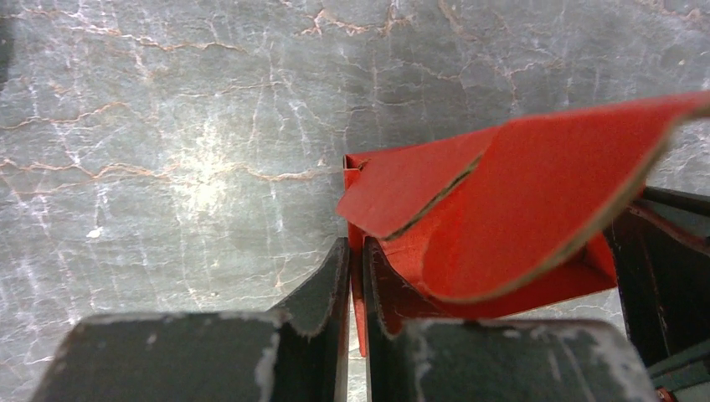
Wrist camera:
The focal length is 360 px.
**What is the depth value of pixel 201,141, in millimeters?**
~158mm.

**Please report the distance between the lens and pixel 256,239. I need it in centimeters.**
~17.0cm.

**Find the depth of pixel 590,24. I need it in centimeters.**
~17.2cm.

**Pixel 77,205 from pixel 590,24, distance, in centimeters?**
~25.0cm.

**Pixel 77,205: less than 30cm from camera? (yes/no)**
Yes.

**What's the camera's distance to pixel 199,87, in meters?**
~0.154m.

